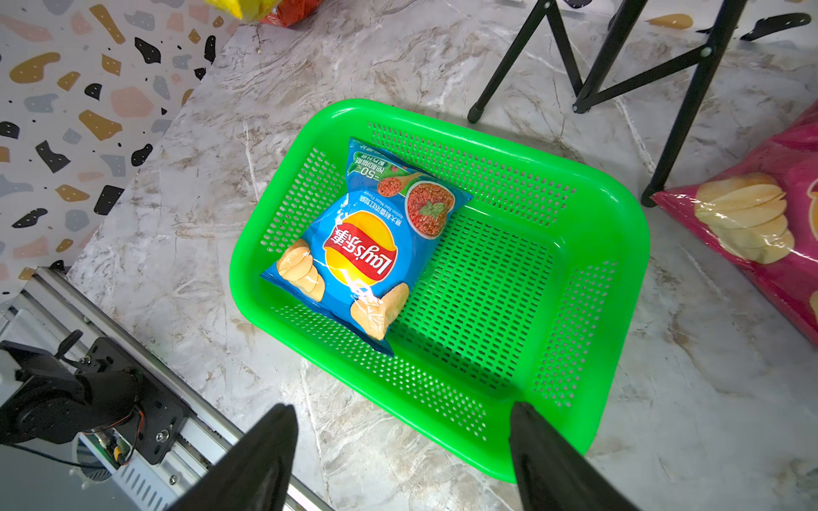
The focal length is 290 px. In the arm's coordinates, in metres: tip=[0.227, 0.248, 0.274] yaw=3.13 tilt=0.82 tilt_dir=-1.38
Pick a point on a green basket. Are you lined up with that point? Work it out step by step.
Green basket: at (509, 328)
Spot straight below the gripper: (447, 378)
Error right in the picture ≈ 0.073 m
Error up in the picture ≈ 0.051 m
Picture right, in the arm's axes = (cos(yaw), sin(yaw)) = (cos(3.13), sin(3.13)) = (-1.000, 0.012)
Picture up, in the arm's axes = (-sin(yaw), cos(yaw)) = (-0.012, -1.000)
Move = error right × picture right + error up × picture up = 0.073 × (-1.000, 0.012) + 0.051 × (-0.012, -1.000) = (-0.074, -0.050) m
Goal = tip + move = (0.227, 0.248) + (-0.074, -0.050) = (0.153, 0.198) m
Distance to move = √((-0.074)² + (-0.050)²) = 0.089 m
Lined up (within 0.02 m)? 0.089 ≥ 0.02, so no
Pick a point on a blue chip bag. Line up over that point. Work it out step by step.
Blue chip bag: at (350, 268)
Spot straight below the gripper: (447, 378)
Error right in the picture ≈ -0.092 m
Error up in the picture ≈ 0.101 m
Picture right, in the arm's axes = (cos(yaw), sin(yaw)) = (cos(3.13), sin(3.13)) = (-1.000, 0.012)
Picture up, in the arm's axes = (-sin(yaw), cos(yaw)) = (-0.012, -1.000)
Move = error right × picture right + error up × picture up = -0.092 × (-1.000, 0.012) + 0.101 × (-0.012, -1.000) = (0.091, -0.102) m
Goal = tip + move = (0.227, 0.248) + (0.091, -0.102) = (0.318, 0.146) m
Distance to move = √(0.091² + (-0.102)²) = 0.137 m
Lined up already (within 0.02 m)? 0.137 ≥ 0.02, so no
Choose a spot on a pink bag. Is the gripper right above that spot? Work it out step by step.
Pink bag: at (737, 217)
Spot straight below the gripper: (447, 378)
Error right in the picture ≈ 0.281 m
Error up in the picture ≈ 0.141 m
Picture right, in the arm's axes = (cos(yaw), sin(yaw)) = (cos(3.13), sin(3.13)) = (-1.000, 0.012)
Picture up, in the arm's axes = (-sin(yaw), cos(yaw)) = (-0.012, -1.000)
Move = error right × picture right + error up × picture up = 0.281 × (-1.000, 0.012) + 0.141 × (-0.012, -1.000) = (-0.283, -0.138) m
Goal = tip + move = (0.227, 0.248) + (-0.283, -0.138) = (-0.056, 0.110) m
Distance to move = √((-0.283)² + (-0.138)²) = 0.315 m
Lined up (within 0.02 m)? 0.315 ≥ 0.02, so no
